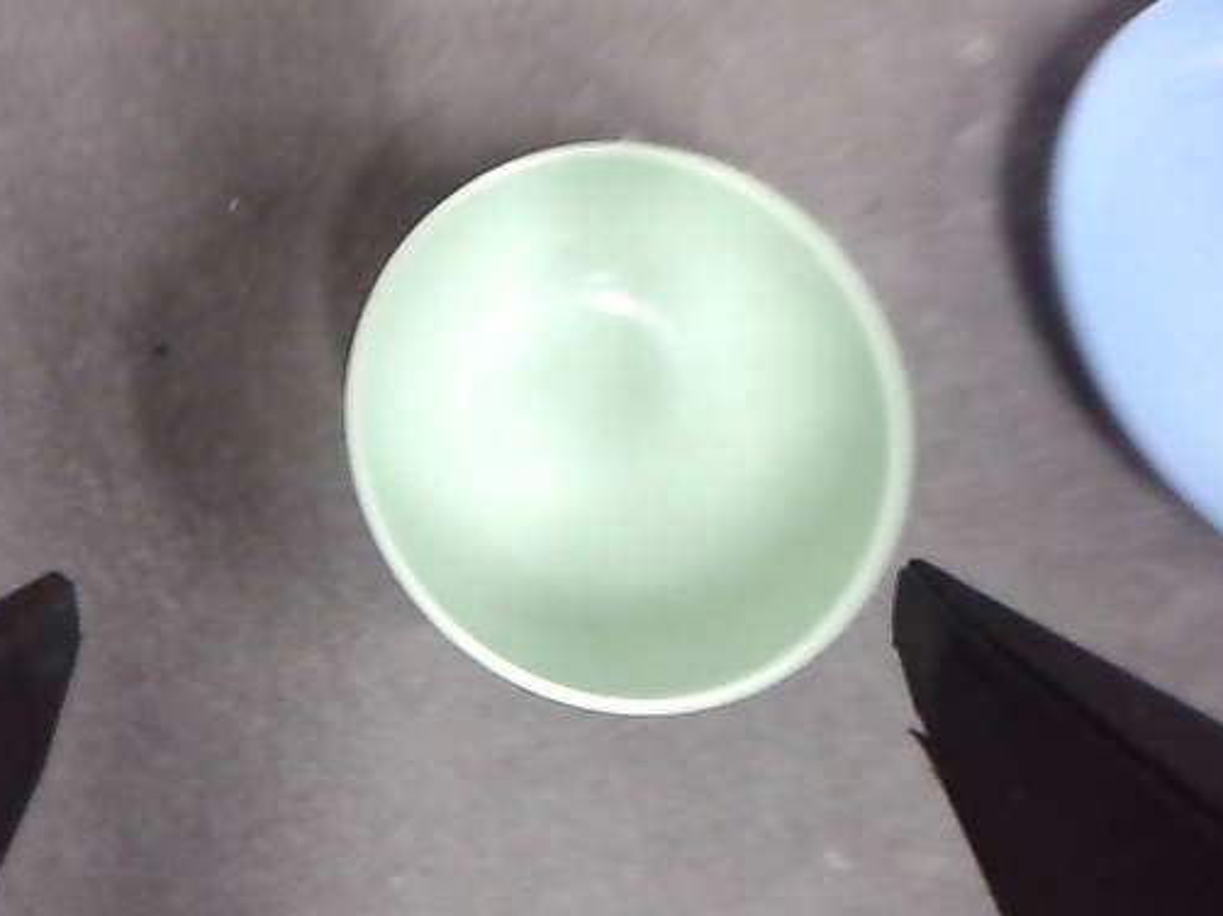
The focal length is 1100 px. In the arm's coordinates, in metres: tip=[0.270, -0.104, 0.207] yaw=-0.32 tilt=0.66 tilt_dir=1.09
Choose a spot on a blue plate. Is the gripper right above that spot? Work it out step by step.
Blue plate: pixel (1182, 237)
Going straight down, the gripper lands at: (416, 640)
Gap right in the image ≈ 0.238 m
Gap up in the image ≈ 0.121 m
Image right, in the arm's axes = (cos(yaw), sin(yaw)) = (cos(-0.32), sin(-0.32)) = (0.949, -0.315)
Image up, in the arm's axes = (-sin(yaw), cos(yaw)) = (0.315, 0.949)
Move = gap right · image right + gap up · image up = 0.238 · (0.949, -0.315) + 0.121 · (0.315, 0.949) = (0.264, 0.040) m
Target = tip + move = (0.270, -0.104) + (0.264, 0.040) = (0.534, -0.064) m
Distance to move = √(0.264² + 0.040²) = 0.267 m
Lined up (within 0.02 m)? 0.267 ≥ 0.02, so no
